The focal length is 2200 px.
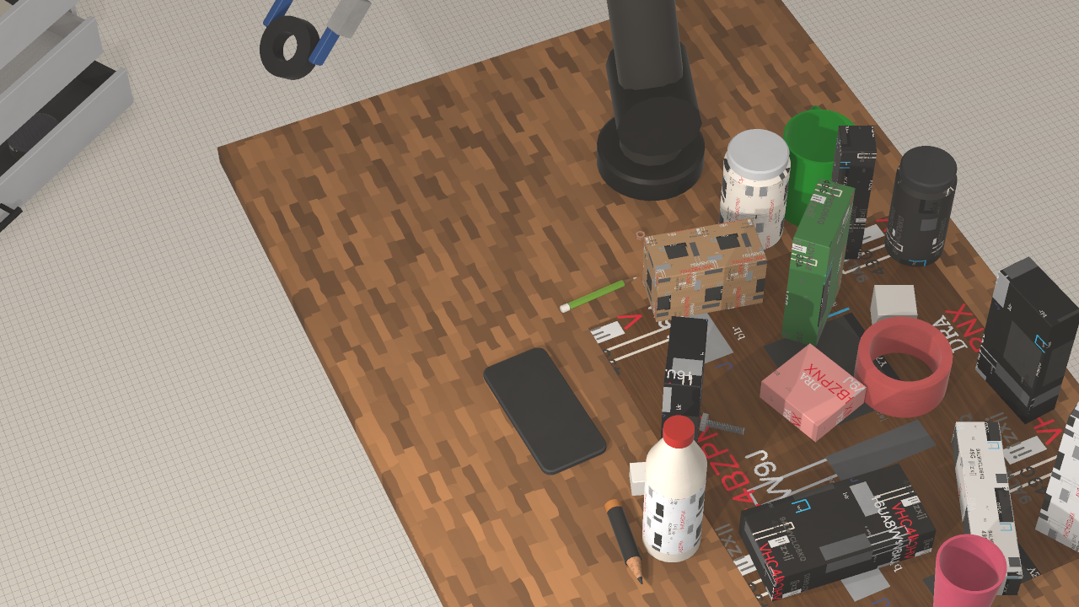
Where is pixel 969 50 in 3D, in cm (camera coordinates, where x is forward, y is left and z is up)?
(360.4, -70.5, 41.5)

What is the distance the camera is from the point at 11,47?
3203 millimetres

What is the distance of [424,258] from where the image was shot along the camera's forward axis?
8.139 ft

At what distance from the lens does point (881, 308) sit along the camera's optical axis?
2373mm

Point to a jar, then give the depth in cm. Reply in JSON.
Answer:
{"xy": [756, 183], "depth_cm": 239.2}

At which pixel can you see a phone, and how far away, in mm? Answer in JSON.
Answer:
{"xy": [544, 410], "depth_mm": 2333}

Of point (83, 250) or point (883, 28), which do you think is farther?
point (883, 28)

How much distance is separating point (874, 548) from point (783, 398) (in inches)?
8.26

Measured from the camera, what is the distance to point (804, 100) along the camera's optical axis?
2634 mm

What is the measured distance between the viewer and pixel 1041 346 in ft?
7.320

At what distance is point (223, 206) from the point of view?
3399 mm

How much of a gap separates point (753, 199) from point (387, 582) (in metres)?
0.861

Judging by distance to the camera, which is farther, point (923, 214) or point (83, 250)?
point (83, 250)

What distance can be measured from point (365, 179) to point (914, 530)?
776 millimetres

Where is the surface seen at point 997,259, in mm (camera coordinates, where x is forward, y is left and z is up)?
(3318, -691, 67)

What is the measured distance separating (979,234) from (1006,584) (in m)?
1.251

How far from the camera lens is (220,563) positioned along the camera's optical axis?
298.5 centimetres

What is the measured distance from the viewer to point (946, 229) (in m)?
2.434

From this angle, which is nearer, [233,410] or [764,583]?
[764,583]
